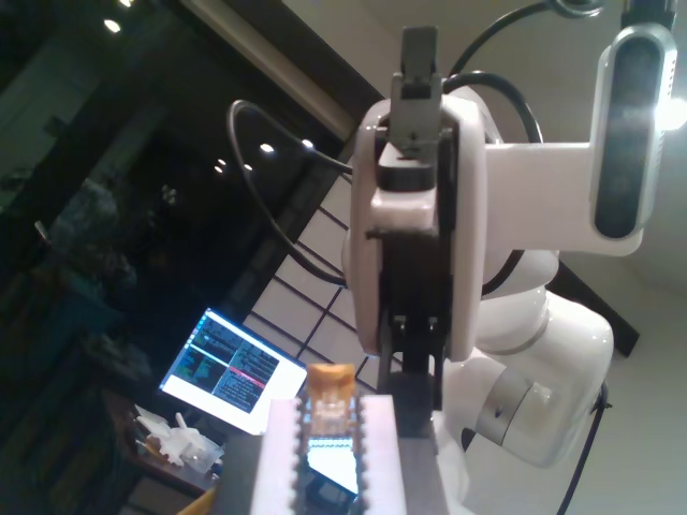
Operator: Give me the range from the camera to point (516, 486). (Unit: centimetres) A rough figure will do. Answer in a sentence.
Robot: Point (516, 486) has a depth from the camera of 262cm.
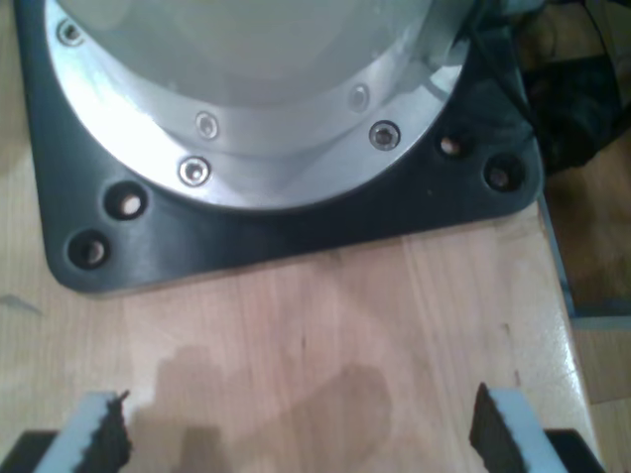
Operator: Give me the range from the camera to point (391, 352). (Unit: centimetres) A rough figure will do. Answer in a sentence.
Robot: Point (391, 352) has a depth from the camera of 18cm.
